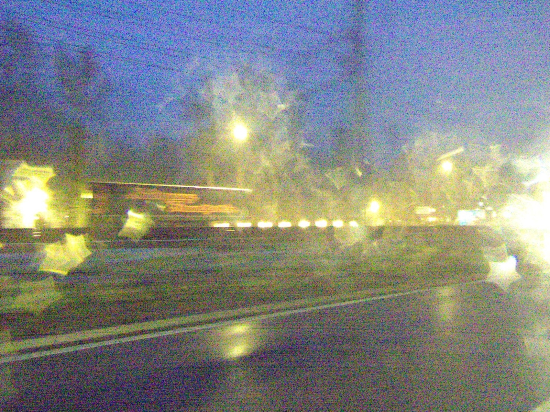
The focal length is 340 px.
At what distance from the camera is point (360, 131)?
1224 centimetres

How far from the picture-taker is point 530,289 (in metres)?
6.59

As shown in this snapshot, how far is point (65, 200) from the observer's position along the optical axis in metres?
34.0

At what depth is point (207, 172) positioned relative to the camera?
40.4 meters

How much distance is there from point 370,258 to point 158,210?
23051 mm

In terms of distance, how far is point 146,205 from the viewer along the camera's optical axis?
2784 centimetres

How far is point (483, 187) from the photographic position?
118 ft

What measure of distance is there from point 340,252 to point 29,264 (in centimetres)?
698

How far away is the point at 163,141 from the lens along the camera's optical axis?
4414cm

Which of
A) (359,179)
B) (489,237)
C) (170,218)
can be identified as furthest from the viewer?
(170,218)

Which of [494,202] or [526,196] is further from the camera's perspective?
[494,202]

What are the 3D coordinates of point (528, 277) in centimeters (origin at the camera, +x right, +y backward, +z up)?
(602, -786, -165)

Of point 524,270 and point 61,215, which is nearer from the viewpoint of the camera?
point 524,270

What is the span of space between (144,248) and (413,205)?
40.6 meters

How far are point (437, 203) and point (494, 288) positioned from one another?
38357 mm

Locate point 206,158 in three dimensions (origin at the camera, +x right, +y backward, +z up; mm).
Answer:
(-8175, -40534, 5397)

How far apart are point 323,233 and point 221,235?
4.06 meters

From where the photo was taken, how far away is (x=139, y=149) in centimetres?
4556

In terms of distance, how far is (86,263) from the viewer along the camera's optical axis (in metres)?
6.70

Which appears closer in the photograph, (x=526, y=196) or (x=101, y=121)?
(x=526, y=196)

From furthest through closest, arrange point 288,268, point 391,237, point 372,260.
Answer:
point 391,237, point 372,260, point 288,268

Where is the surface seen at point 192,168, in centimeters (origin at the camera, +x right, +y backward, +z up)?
(-1047, -4357, 464)

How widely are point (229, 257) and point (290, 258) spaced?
59.8 inches
